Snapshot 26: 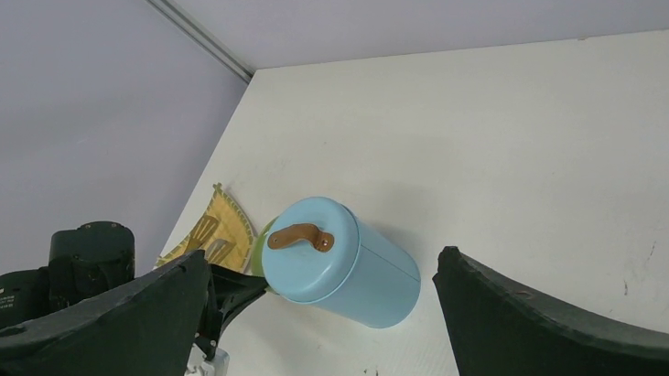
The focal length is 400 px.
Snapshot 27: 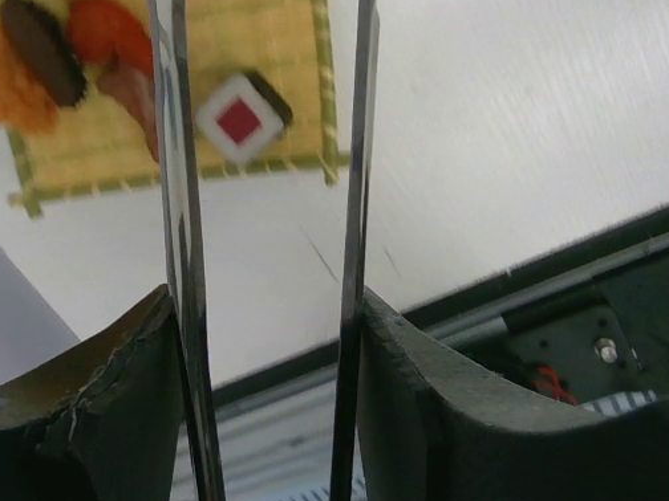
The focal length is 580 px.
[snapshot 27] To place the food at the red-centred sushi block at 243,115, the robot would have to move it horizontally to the right in the image.
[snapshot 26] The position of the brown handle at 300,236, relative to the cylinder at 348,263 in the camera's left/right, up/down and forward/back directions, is 4.4 cm to the left, 2.4 cm up and 0.8 cm forward.
